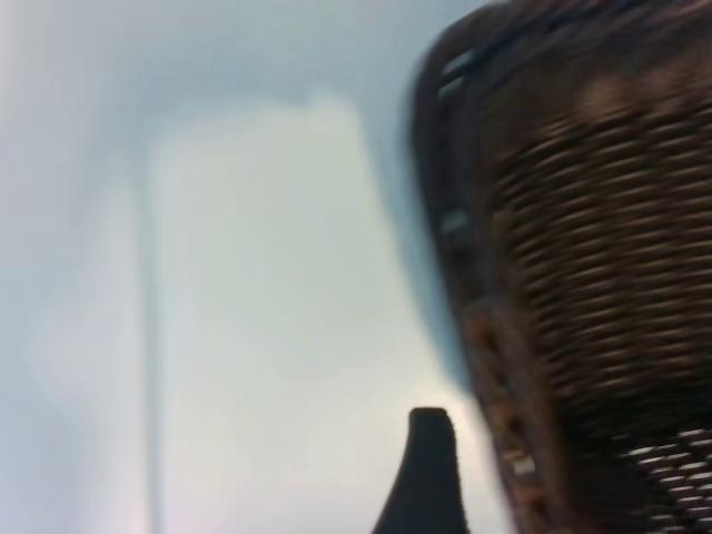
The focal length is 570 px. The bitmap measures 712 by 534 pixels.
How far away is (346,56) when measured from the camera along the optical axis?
171 mm

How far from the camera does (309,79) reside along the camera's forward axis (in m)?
0.17

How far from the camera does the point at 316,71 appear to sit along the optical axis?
172 millimetres

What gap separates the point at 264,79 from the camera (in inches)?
6.78

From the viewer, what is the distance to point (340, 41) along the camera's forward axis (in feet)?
0.56

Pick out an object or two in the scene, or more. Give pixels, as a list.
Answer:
- basket wall [580,245]

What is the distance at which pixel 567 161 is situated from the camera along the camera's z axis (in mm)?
183

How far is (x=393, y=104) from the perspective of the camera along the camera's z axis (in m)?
0.17

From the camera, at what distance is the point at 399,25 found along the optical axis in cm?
16.9
